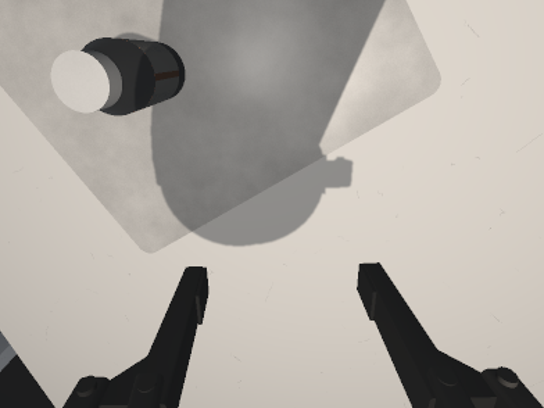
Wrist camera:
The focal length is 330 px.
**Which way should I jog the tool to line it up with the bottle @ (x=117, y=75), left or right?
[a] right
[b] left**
b

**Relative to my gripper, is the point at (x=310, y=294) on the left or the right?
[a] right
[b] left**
a

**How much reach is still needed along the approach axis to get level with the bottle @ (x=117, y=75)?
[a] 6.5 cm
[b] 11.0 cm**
a

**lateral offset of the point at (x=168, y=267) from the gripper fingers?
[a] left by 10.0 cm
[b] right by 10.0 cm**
a

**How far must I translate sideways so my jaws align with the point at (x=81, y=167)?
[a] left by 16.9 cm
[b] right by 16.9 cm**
a

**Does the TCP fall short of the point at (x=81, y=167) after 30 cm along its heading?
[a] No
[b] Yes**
a

